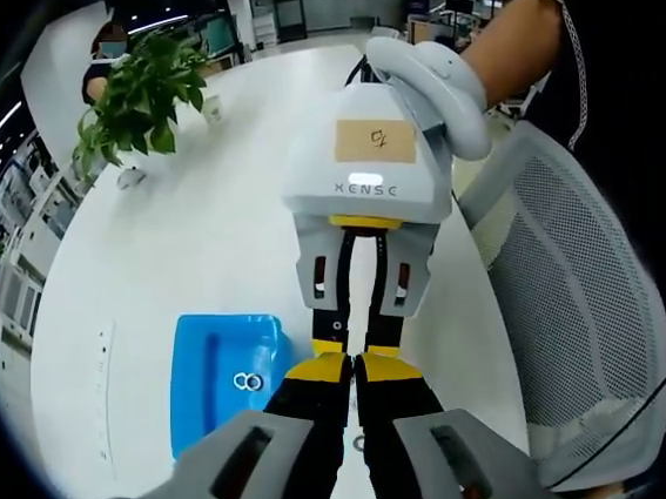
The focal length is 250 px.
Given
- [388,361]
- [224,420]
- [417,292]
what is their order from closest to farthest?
[388,361], [417,292], [224,420]

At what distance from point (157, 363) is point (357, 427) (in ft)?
0.865

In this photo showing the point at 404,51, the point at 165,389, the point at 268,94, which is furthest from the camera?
the point at 268,94

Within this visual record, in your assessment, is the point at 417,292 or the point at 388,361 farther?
the point at 417,292

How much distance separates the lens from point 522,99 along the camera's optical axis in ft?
4.277

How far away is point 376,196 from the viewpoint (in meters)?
0.076

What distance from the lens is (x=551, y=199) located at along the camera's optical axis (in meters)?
0.202

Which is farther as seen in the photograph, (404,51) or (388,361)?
(388,361)

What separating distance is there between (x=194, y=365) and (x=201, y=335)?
1.51 inches

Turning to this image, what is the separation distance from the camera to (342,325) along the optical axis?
0.156 m

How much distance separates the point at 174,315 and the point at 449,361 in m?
0.346

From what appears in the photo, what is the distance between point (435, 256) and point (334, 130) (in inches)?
9.86

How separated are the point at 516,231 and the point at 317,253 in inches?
10.84

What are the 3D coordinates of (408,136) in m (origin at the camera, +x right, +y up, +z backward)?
(0.025, 0.037, -0.074)

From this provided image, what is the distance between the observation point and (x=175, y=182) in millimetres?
463

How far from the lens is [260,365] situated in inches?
9.39

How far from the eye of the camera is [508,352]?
205 mm

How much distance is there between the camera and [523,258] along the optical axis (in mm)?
253

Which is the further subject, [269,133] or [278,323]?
[269,133]

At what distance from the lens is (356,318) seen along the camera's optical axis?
10.23 inches

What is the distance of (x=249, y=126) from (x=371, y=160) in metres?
0.603

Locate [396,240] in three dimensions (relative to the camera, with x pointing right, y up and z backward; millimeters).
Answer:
(37, 5, -141)

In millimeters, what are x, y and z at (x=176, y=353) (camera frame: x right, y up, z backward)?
(-162, -108, -202)
